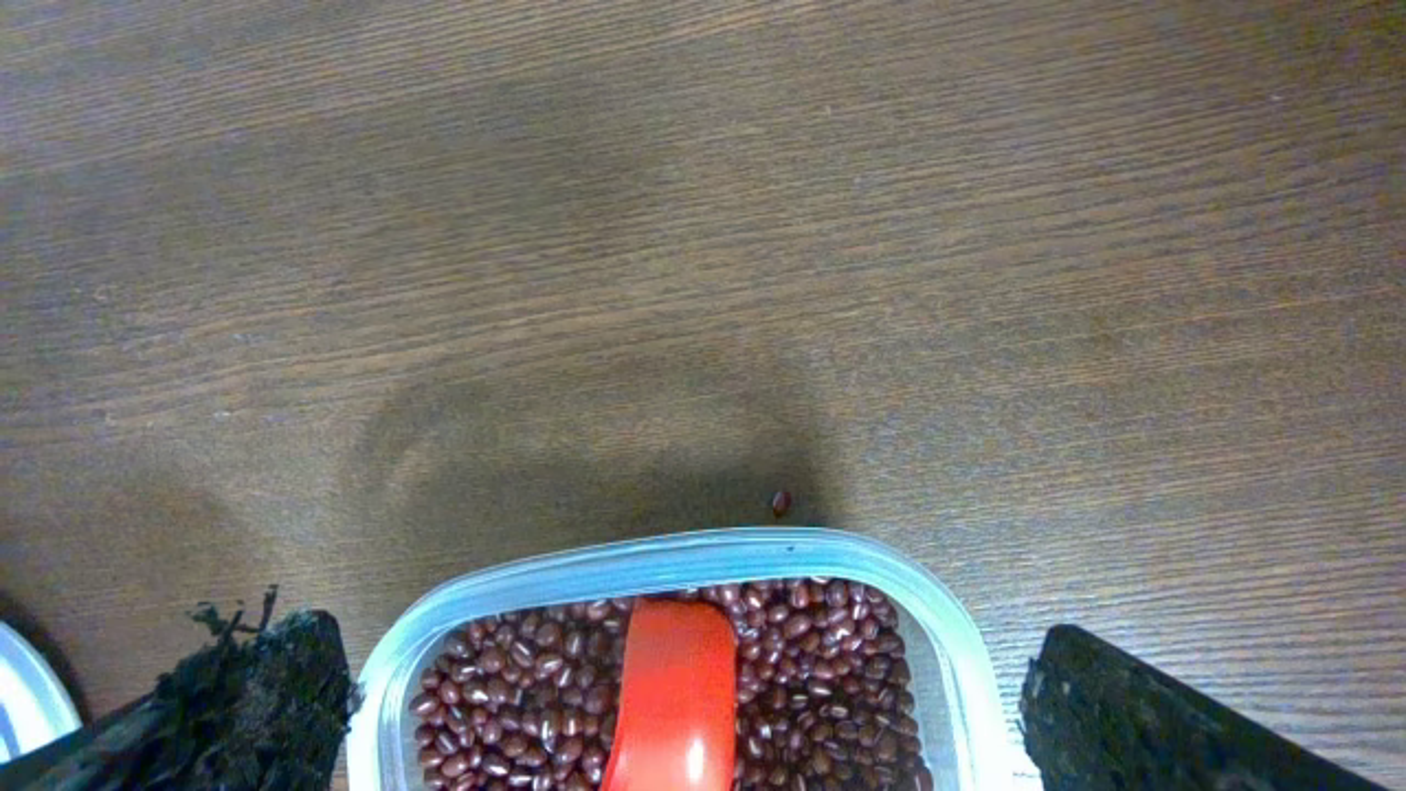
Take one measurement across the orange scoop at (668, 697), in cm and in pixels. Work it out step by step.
Real size: about 3.0 cm
Edges: (620, 695), (734, 700)
Size in the image = sqrt((734 - 620)^2 + (700 - 695)^2) = 114 px
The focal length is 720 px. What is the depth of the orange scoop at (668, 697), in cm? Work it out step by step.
Distance from the camera = focal length * real size / size in the image = 720 * 3.0 / 114 = 18.9 cm
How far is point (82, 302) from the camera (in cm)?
27.1
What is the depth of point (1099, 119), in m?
0.242
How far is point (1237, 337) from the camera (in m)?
0.233
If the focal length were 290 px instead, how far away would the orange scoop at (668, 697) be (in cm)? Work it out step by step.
Distance from the camera = focal length * real size / size in the image = 290 * 3.0 / 114 = 7.6 cm
